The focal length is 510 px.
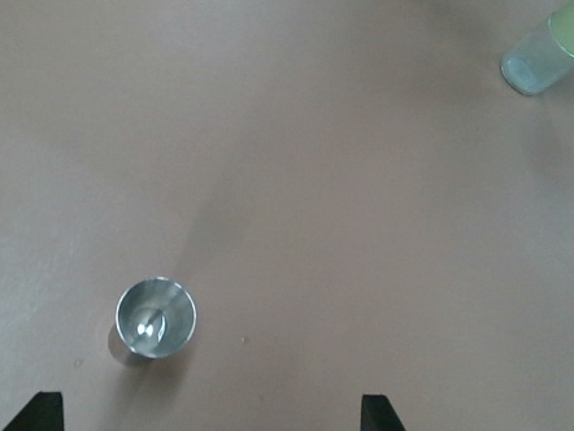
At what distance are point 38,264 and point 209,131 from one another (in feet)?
0.658

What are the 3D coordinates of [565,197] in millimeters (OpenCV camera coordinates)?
(349, -22, 659)

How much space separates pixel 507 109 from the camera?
2.219 feet

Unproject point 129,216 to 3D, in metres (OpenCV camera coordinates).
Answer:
(-0.138, 0.001, 0.428)

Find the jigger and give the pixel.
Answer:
[156,320]

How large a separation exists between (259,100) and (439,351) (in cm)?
31.0

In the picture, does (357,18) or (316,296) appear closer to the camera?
(316,296)

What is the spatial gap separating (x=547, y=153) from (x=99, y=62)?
1.834 ft

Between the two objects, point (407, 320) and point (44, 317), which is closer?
point (44, 317)

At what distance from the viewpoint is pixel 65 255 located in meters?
0.395

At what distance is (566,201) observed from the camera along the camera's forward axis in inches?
25.84

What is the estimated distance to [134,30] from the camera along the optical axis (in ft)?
1.624

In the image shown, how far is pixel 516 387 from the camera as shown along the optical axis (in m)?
0.525

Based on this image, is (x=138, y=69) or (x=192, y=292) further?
(x=138, y=69)

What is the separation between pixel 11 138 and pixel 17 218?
0.074 meters

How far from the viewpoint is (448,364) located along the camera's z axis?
503mm

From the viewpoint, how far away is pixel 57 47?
456 mm

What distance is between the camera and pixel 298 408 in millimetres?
429
